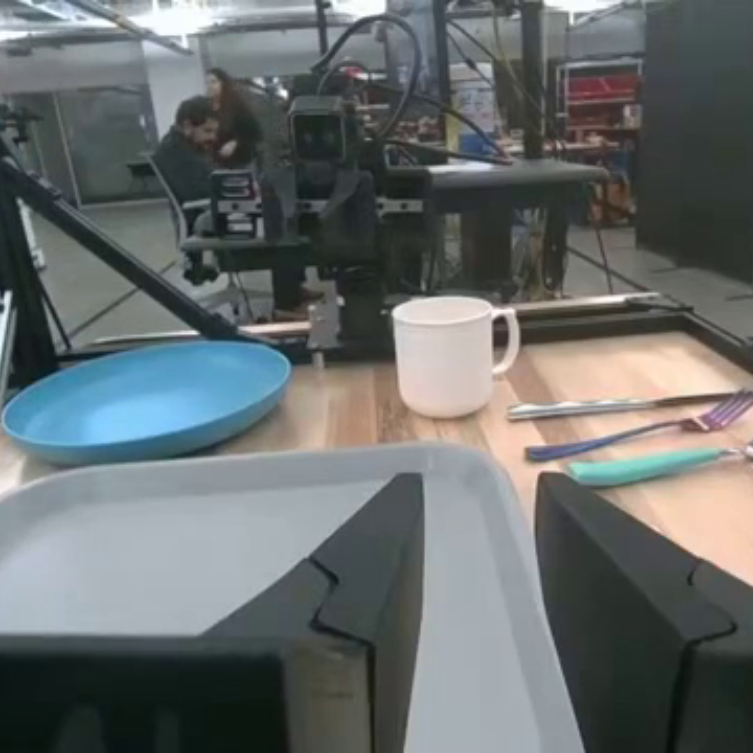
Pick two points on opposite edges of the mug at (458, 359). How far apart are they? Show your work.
Physical size ~ 10.8 cm
Edges: (453, 298), (463, 415)
Size in the image = sqrt((463 - 453)**2 + (415 - 298)**2) = 117 px
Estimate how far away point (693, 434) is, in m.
0.538
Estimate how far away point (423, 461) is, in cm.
48.6
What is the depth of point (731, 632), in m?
0.059
